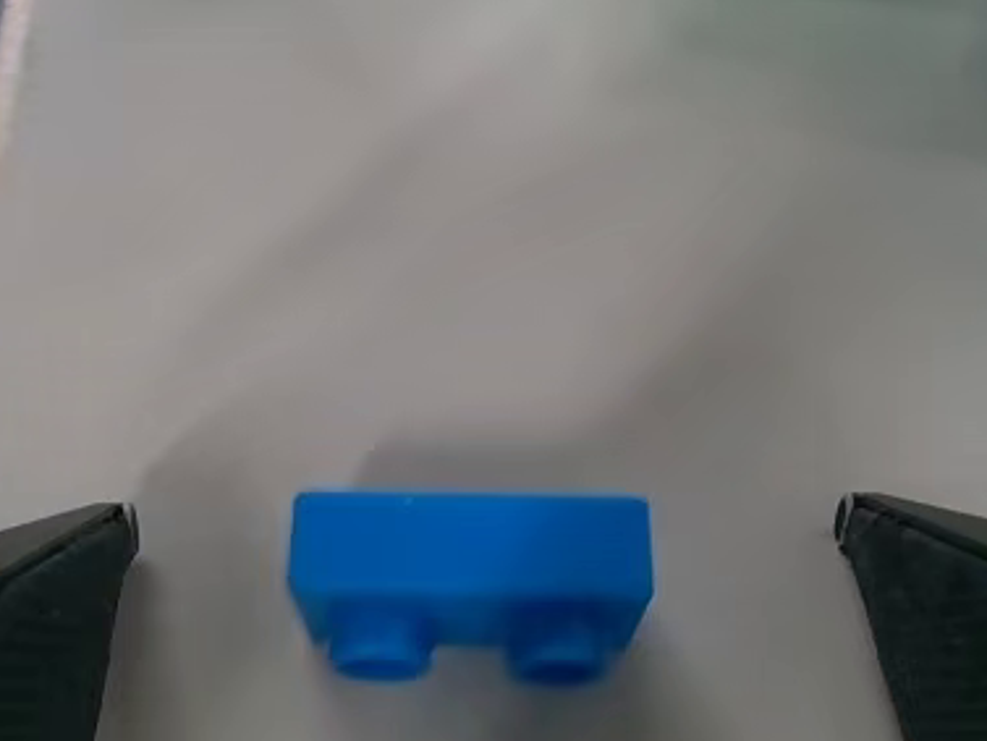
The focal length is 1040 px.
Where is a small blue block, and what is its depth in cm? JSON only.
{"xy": [472, 577], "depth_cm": 8.6}
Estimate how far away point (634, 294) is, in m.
0.12
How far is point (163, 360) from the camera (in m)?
0.11
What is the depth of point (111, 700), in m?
0.10
